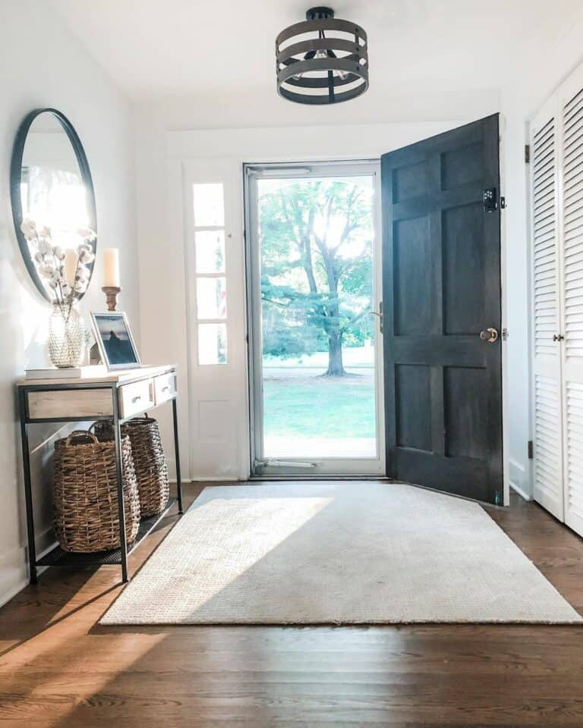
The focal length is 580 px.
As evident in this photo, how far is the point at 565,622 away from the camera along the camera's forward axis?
1983 millimetres

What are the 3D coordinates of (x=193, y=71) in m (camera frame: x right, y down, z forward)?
(-0.60, -1.81, 3.62)

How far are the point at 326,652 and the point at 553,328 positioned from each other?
2.09 metres

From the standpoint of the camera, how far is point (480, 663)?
5.78 feet

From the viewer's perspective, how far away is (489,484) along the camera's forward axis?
3.36 metres

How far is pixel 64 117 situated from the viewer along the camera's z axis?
2.91m

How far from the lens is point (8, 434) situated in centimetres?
236

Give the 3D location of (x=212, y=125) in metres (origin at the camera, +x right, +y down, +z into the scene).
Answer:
(-0.54, -1.65, 4.04)

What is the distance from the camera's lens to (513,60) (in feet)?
11.5

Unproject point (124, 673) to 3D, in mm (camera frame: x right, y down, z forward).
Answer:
(-498, 927, 1748)

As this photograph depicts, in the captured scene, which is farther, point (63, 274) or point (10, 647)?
point (63, 274)

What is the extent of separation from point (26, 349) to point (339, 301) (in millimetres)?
2537

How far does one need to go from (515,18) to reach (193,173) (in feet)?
7.05

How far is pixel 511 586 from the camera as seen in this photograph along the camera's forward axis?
88.7 inches

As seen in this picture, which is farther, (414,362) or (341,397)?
(341,397)

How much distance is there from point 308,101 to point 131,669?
272cm

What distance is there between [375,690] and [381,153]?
3.34 m

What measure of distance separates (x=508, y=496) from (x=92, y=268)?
8.85ft

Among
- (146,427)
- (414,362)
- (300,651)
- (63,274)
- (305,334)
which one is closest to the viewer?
(300,651)

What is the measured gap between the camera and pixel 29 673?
5.79 feet

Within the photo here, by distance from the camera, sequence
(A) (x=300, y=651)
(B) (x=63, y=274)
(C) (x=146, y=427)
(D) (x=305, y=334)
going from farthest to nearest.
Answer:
(D) (x=305, y=334) → (C) (x=146, y=427) → (B) (x=63, y=274) → (A) (x=300, y=651)

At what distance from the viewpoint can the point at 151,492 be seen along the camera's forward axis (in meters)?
3.08

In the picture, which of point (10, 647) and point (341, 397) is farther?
point (341, 397)
